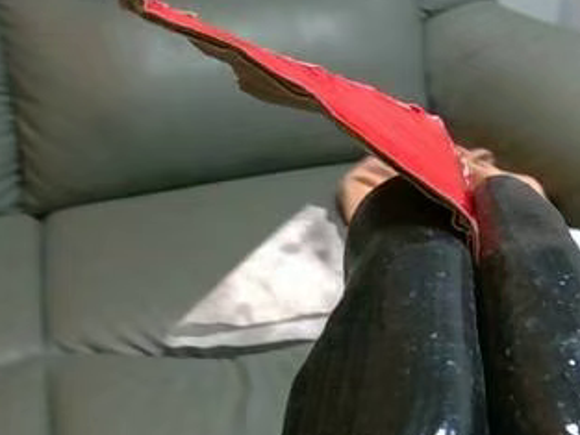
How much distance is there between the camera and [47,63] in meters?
0.873

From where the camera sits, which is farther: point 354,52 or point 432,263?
point 354,52

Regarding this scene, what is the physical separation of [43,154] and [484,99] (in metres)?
0.526

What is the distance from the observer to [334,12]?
94.1cm

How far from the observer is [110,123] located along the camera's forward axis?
2.850 ft

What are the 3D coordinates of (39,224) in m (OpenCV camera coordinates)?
(-0.273, 0.007, 0.873)

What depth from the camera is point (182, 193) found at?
2.919 ft

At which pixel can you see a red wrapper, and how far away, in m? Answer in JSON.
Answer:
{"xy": [293, 80], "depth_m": 0.078}

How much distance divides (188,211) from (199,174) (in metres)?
0.067

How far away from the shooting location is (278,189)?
0.882 m

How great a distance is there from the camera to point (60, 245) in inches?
32.61

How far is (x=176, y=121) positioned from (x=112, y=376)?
0.342 m

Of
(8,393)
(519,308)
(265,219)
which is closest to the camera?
(519,308)

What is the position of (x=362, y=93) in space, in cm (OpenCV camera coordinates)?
(0.9, -1.5, 8.6)

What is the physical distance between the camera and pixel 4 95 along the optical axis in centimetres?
88.1

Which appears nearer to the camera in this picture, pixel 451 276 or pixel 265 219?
pixel 451 276

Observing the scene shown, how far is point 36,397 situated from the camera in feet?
2.014
